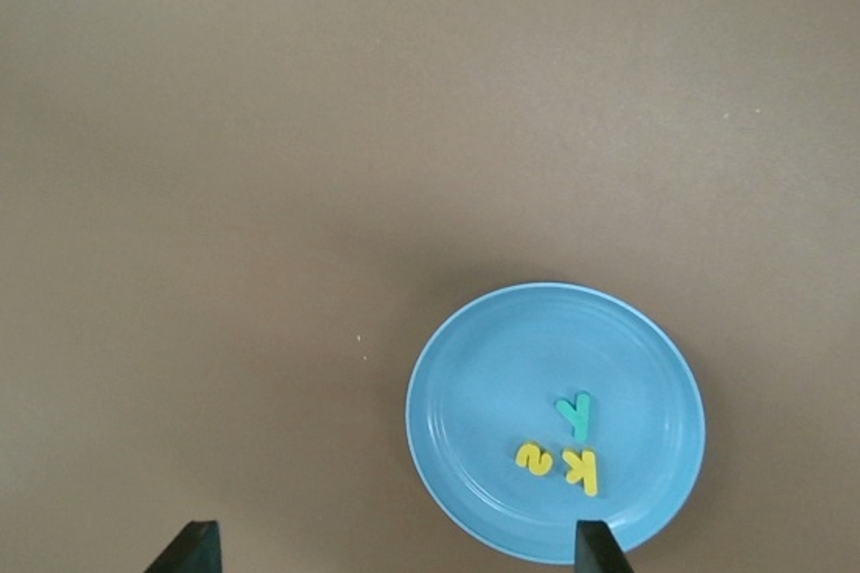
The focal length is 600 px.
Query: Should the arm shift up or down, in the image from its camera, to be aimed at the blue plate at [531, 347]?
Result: Up.
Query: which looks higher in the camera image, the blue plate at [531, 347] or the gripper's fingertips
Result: The blue plate at [531, 347].
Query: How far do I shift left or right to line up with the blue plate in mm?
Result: Right 74 millimeters.
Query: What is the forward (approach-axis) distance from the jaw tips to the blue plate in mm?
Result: 252 millimeters.
